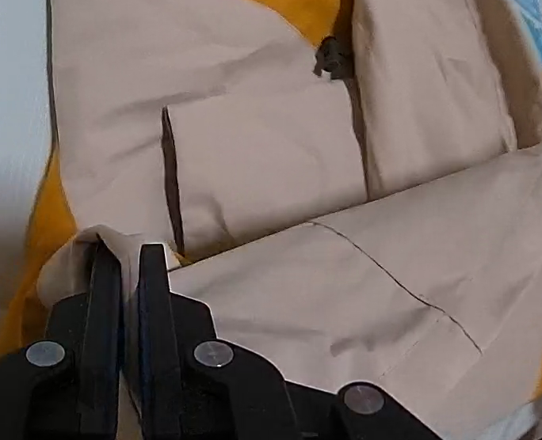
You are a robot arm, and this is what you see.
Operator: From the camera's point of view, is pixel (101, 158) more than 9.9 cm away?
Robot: yes
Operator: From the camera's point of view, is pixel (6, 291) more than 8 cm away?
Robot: yes
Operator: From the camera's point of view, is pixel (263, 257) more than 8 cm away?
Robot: yes
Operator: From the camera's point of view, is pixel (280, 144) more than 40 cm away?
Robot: no
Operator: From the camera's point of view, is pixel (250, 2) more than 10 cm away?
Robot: yes
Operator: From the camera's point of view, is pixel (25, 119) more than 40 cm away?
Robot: no
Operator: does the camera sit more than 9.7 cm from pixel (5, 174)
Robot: yes
